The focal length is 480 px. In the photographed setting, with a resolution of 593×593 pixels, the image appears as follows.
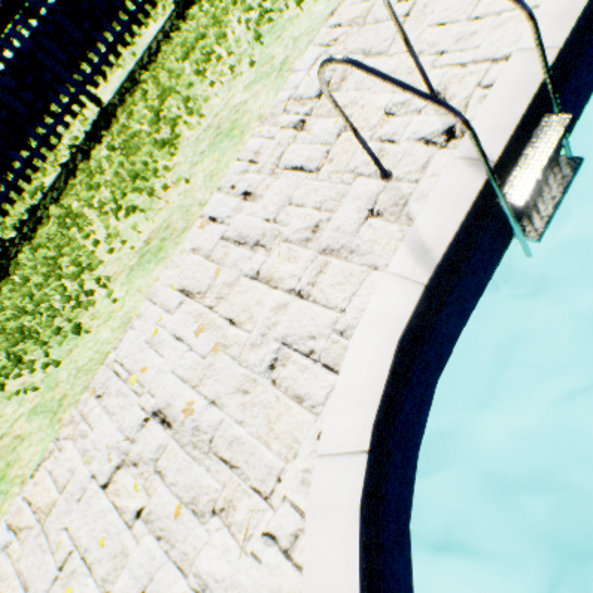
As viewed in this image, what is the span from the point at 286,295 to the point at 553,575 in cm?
317

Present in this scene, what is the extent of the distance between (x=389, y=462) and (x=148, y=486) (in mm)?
1714

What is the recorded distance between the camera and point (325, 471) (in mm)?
2427

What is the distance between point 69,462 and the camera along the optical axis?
4.04m

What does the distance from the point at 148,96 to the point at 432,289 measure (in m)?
6.04

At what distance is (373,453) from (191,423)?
4.62ft

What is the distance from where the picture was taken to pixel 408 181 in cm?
313

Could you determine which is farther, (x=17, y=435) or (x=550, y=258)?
(x=17, y=435)

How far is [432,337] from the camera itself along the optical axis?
2.87 metres

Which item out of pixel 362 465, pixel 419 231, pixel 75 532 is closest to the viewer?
pixel 362 465

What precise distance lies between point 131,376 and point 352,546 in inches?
100

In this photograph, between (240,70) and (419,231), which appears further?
(240,70)

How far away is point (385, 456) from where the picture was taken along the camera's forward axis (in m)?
2.57

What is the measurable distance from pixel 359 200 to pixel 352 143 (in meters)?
0.61

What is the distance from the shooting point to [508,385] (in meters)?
3.81

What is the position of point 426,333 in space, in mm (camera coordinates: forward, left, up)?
(2814, -803, -227)

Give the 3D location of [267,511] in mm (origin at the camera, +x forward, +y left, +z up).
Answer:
(2587, 150, -1194)

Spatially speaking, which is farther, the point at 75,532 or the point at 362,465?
the point at 75,532

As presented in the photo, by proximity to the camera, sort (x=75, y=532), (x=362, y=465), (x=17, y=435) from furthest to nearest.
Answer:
(x=17, y=435), (x=75, y=532), (x=362, y=465)

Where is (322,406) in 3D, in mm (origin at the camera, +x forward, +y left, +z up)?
(2695, -160, -634)

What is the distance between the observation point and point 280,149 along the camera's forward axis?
430 cm

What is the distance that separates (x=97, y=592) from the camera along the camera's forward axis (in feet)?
10.3

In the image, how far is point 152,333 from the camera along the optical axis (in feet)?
13.7
